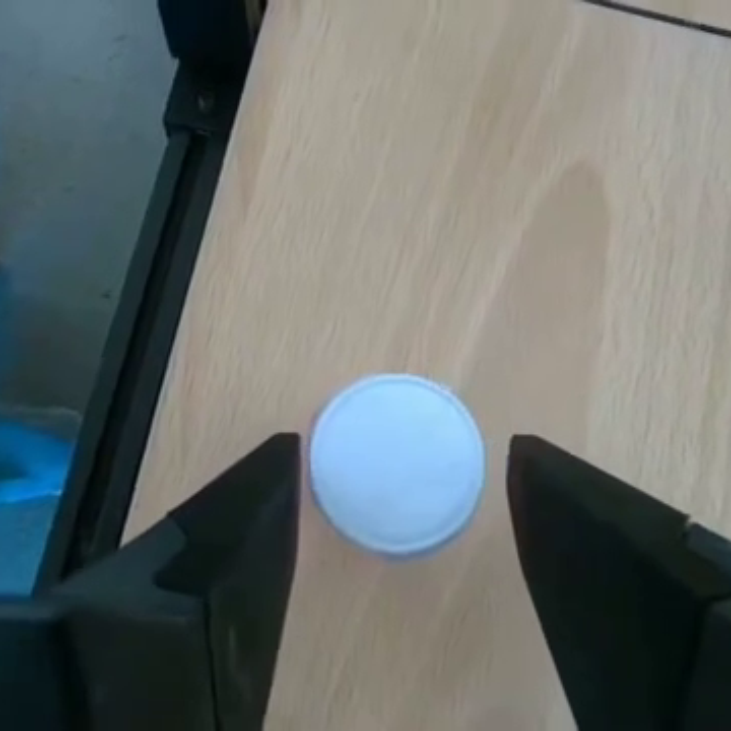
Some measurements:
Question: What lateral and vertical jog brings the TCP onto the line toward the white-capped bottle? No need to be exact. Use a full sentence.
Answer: The alignment correction needed for the white-capped bottle in the gripper's frame is 0 centimeters left and 1 centimeter up.

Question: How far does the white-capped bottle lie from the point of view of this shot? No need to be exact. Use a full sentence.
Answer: Relative to the camera, the white-capped bottle sits at a depth of 9 centimeters.

